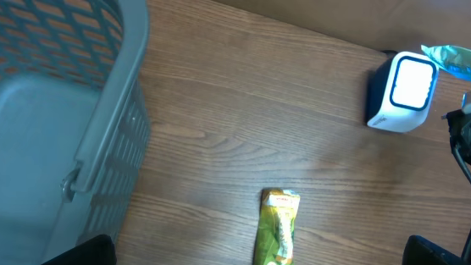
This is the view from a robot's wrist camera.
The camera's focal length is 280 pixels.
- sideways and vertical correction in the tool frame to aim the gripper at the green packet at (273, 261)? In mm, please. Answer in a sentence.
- In the tool frame, pointing the fingers straight at the green packet at (273, 261) calls for a shift of 28 mm right and 256 mm down.
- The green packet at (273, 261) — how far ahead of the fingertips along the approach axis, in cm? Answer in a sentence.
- The gripper's remaining advance to be level with the green packet at (273, 261) is 23.0 cm.
